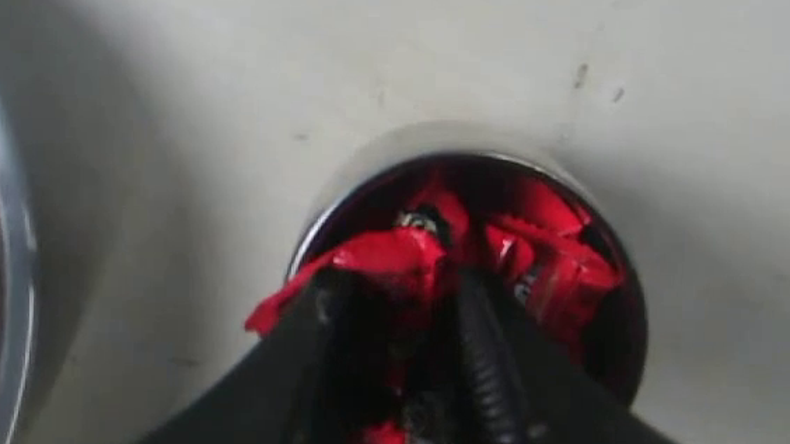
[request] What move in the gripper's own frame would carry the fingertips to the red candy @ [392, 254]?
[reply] The move that takes the tool tip to the red candy @ [392, 254], in its own frame, is 0.002 meters to the left, 0.011 meters up and 0.002 meters forward.
